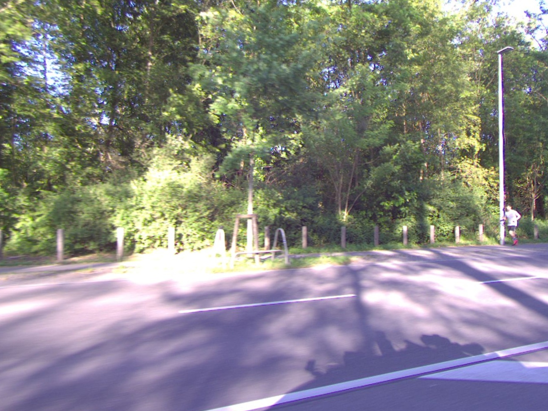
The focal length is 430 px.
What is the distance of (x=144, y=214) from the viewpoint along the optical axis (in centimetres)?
1354

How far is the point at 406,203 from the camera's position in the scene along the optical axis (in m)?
18.9

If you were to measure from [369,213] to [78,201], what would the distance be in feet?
39.8

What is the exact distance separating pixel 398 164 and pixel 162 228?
11.4 m

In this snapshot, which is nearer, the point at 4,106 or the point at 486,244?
the point at 4,106

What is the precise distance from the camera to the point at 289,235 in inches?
635

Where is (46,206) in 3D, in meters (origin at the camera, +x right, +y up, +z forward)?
(-7.17, -0.03, 13.29)

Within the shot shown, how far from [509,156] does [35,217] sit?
1278 inches

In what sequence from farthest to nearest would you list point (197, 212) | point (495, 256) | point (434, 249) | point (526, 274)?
point (434, 249) → point (197, 212) → point (495, 256) → point (526, 274)

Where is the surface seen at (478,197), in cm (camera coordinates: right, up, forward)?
(1049, 42, 2255)

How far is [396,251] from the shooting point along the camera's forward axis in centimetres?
1448

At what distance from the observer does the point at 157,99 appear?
61.7 ft

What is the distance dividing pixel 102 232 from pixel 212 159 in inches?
191

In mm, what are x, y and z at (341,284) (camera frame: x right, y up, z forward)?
(1257, -1424, 8153)

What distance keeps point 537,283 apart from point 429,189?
43.9 ft

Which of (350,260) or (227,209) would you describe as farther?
(227,209)

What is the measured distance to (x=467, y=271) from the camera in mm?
9988

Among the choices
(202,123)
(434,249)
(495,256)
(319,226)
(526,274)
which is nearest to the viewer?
(526,274)

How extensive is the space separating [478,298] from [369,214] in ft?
40.7

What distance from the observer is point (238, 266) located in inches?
392

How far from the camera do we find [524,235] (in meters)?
23.2

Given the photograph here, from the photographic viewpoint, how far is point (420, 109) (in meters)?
25.1

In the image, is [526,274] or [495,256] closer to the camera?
[526,274]
